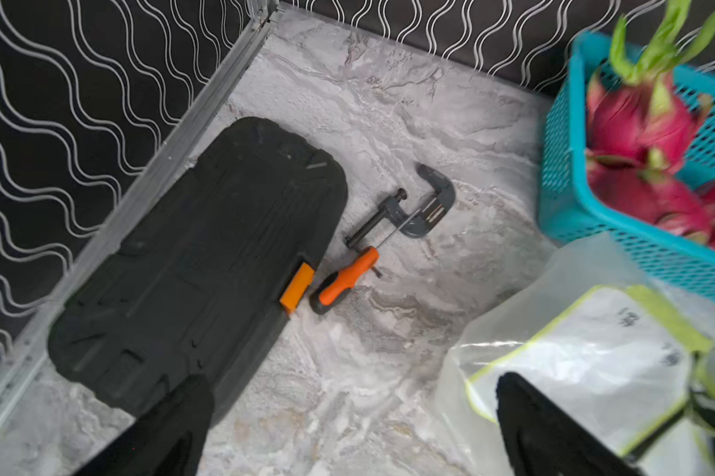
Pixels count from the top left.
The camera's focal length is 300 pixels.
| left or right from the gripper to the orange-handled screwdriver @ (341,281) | left |
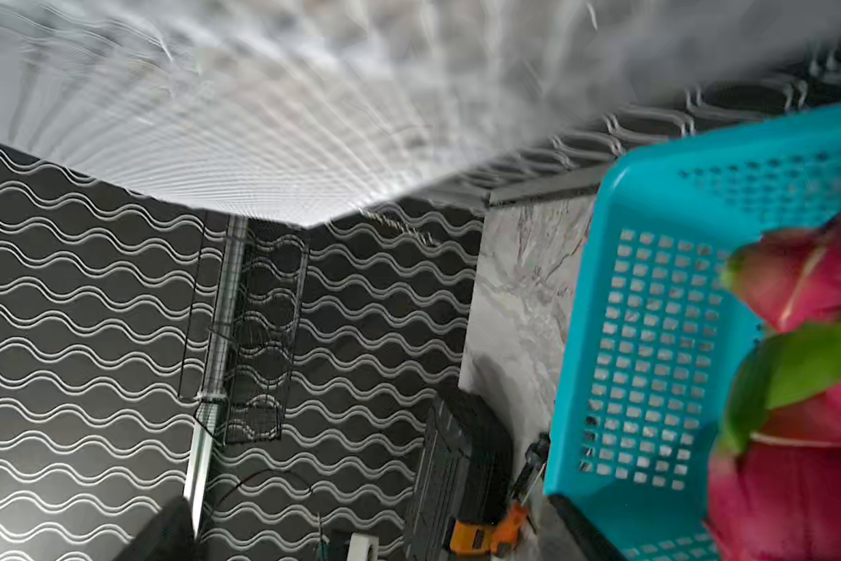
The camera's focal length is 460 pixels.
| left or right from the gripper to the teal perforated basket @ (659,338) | right |
